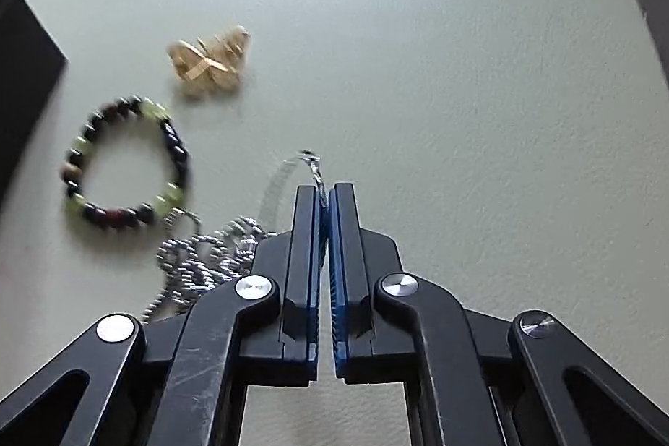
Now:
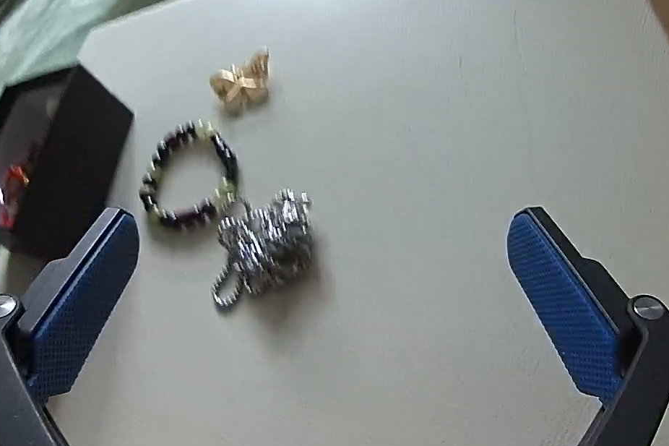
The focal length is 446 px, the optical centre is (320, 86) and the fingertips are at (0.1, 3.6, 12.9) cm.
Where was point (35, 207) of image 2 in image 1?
out of view
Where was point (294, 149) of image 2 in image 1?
[262, 163]
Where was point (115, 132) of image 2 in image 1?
[41, 79]
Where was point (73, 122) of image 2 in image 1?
out of view
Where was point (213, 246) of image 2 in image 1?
[147, 262]
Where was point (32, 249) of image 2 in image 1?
out of view
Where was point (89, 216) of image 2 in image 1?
out of view
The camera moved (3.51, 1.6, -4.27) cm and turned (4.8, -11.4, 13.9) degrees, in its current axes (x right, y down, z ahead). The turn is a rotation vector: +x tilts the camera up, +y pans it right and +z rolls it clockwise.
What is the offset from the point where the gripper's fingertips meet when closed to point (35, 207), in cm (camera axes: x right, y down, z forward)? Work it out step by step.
Same point in image 1: out of view, so can't triangulate
Depth ≈ 20.1 cm
Right of the camera ≈ -15.6 cm
Down from the camera ≈ 6.6 cm
Offset = (right, down, depth) − fingertips = (-15.6, 6.6, 20.1) − (0.1, 3.6, 12.9) = (-15.7, 3.0, 7.2) cm
Between the fingers? no
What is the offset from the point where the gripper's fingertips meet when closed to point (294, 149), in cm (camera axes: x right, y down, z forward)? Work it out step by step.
Same point in image 1: (262, 163)
Lens distortion: small
Without the rotation = (262, 163) rotated by (-4.8, 11.4, -13.9) degrees = (375, 203)
Parallax in x = 375 − 294 = 81 px
Pixels from centre = 375 − 320 = 55 px
Depth = (focal length × move right − pixels from centre × move ahead) / parallax = (446 × 3.51 − 55 × (-4.27)) / 81 = (1565.46 − (-234.85)) / 81 = 1800.31 / 81 = 22.2 cm
Right of the camera = (x − centre x) × depth / focal length = (294 − 320) × 22.2 / 446 = -1.3 cm
Down from the camera = (y − centre y) × depth / focal length = (149 − 86) × 22.2 / 446 = 3.1 cm
Offset = (right, down, depth) − fingertips = (-1.3, 3.1, 22.2) − (0.1, 3.6, 12.9) = (-1.4, -0.5, 9.3) cm
Between the fingers? no
